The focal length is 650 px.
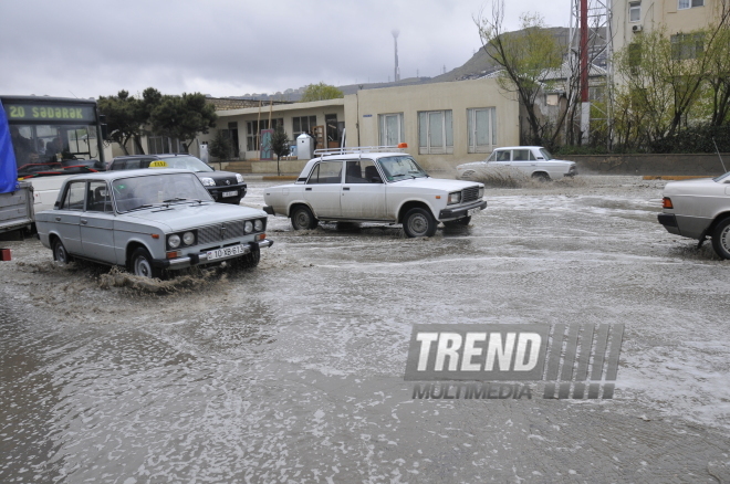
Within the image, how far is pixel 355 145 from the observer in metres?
34.2

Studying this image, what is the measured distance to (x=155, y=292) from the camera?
8.01 m

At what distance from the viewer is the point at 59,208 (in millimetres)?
9852

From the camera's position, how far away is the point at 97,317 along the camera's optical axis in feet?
23.6

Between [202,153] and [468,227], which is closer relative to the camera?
[468,227]

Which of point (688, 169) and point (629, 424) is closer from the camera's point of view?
point (629, 424)

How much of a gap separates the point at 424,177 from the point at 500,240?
2.10 meters

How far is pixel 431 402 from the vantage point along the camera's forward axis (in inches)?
178

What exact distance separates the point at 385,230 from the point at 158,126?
31244 millimetres

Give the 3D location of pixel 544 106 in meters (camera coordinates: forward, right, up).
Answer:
(31.83, 8.86, 6.68)

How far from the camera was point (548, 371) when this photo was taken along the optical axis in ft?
16.6

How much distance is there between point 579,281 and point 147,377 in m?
5.16

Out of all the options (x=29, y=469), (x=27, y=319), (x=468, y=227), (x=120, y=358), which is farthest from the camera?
(x=468, y=227)

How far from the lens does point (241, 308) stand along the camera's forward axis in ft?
23.7

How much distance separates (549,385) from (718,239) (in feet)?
17.8

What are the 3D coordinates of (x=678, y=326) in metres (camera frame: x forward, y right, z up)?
(5.98, 2.90, -0.78)

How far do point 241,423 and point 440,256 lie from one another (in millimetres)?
5968

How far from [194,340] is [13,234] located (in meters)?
3.29

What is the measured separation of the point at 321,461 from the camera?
12.4 feet

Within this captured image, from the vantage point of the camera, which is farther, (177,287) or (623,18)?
(623,18)

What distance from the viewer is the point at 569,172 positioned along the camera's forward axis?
816 inches

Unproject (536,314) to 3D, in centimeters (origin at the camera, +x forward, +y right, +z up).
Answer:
(651, 173, -73)

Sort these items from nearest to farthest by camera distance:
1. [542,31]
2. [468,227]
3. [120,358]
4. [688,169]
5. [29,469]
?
[29,469]
[120,358]
[468,227]
[688,169]
[542,31]
